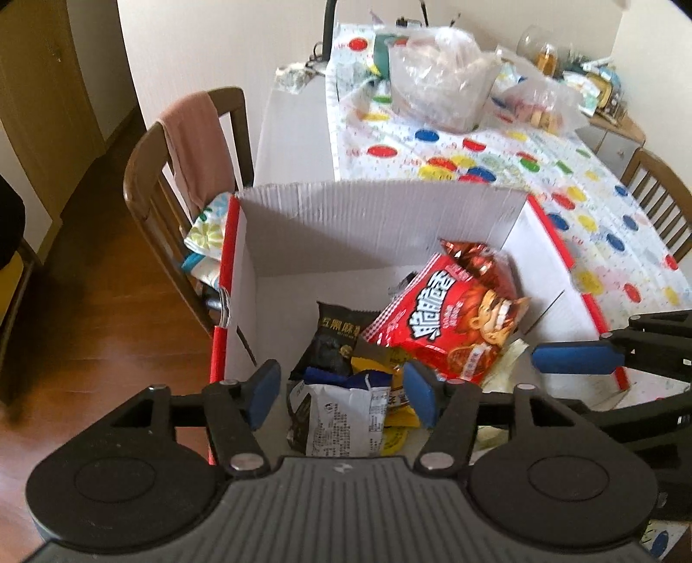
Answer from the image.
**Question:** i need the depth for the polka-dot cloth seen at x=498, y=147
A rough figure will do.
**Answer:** approximately 52 cm

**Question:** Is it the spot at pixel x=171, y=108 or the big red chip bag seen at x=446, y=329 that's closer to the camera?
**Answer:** the big red chip bag seen at x=446, y=329

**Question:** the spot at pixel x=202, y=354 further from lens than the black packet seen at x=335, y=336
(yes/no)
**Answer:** yes

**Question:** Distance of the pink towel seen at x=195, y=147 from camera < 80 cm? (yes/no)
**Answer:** yes

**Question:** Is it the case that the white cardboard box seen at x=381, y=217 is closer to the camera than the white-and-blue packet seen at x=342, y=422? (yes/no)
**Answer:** no

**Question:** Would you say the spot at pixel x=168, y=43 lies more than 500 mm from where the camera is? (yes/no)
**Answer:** yes

